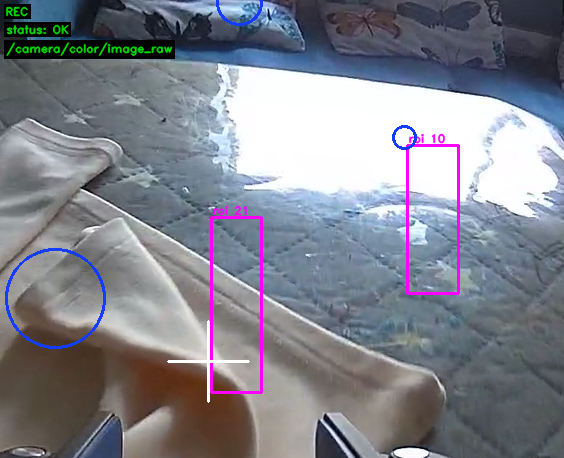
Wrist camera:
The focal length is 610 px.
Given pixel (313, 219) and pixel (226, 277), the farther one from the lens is pixel (313, 219).
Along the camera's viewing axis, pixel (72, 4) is 62.2 inches out.
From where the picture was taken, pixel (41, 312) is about 9.2 inches away.
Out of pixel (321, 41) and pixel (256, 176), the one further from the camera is pixel (321, 41).
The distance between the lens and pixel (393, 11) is 70.6 inches.
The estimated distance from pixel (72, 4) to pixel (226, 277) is 61.4 inches.
